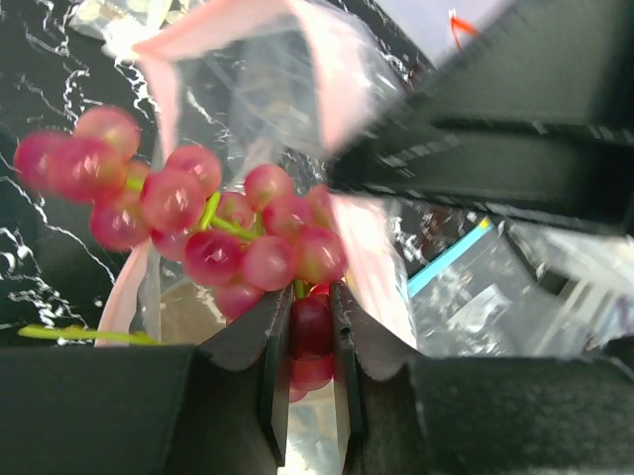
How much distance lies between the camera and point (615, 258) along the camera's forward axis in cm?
40.3

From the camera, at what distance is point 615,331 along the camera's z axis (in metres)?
0.496

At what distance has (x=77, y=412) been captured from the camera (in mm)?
31

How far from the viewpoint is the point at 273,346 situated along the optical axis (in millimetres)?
85

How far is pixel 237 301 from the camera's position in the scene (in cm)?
11.9

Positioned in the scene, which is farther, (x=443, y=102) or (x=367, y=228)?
(x=367, y=228)

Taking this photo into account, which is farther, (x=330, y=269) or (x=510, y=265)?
(x=510, y=265)

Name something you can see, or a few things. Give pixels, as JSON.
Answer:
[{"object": "zip-top bag", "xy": [267, 89]}]

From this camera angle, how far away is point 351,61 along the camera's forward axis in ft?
0.351

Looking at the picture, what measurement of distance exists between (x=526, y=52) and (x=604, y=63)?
18mm

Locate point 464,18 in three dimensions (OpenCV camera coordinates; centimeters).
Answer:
(21.4, -32.7, 56.1)

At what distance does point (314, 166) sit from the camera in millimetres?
433

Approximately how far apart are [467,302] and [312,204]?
1.160 feet

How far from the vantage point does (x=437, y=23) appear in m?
0.578

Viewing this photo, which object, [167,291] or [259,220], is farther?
[167,291]

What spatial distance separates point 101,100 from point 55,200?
0.380 feet

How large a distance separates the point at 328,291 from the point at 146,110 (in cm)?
35.4

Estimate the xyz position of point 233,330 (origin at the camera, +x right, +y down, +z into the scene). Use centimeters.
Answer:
(-2.0, 2.1, 9.3)
